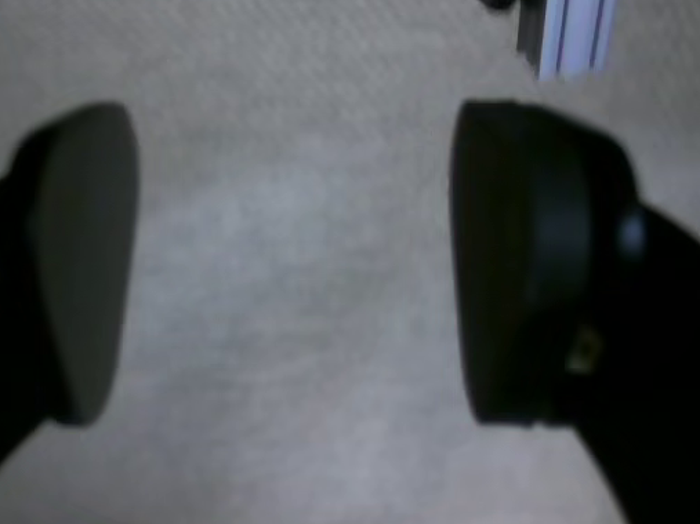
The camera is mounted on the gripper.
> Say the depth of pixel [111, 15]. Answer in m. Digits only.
0.635
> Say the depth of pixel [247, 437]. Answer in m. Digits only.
1.012
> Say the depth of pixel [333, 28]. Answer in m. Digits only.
0.653
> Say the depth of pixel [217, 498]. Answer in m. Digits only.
1.094
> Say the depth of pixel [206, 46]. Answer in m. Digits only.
0.659
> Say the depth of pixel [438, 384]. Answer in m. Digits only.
0.960
